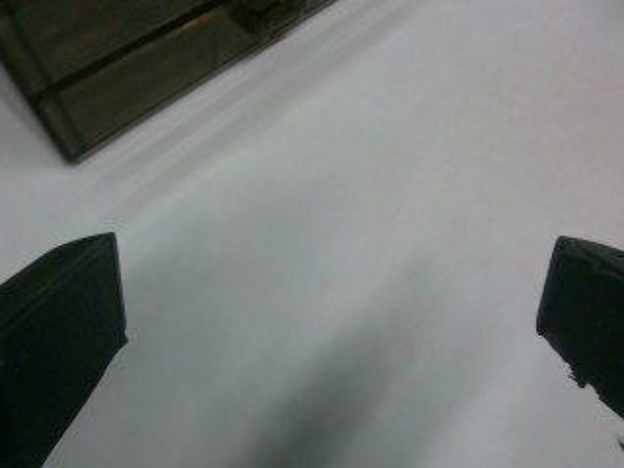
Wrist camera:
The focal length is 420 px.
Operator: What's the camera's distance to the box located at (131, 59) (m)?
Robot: 0.161
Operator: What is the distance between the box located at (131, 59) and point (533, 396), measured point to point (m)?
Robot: 0.194
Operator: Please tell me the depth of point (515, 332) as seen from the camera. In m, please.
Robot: 0.162
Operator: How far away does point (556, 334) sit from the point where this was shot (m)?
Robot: 0.087
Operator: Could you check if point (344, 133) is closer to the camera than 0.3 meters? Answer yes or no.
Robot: Yes.
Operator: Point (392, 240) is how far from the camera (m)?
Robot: 0.174
